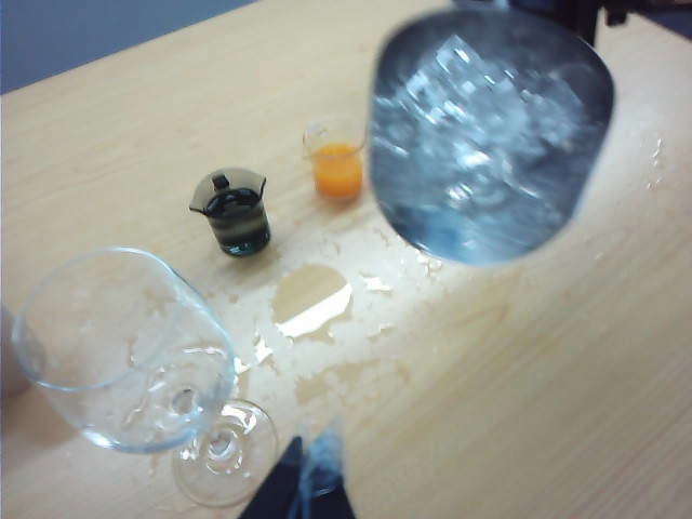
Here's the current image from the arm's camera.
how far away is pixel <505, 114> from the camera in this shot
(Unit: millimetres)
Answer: 240 millimetres
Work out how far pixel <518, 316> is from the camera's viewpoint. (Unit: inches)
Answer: 16.2 inches
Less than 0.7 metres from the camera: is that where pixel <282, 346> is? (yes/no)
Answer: Yes
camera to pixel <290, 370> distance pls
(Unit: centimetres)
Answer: 39.2 centimetres
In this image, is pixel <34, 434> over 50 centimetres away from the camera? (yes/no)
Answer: No
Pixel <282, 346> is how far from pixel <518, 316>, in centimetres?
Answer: 19.8 centimetres
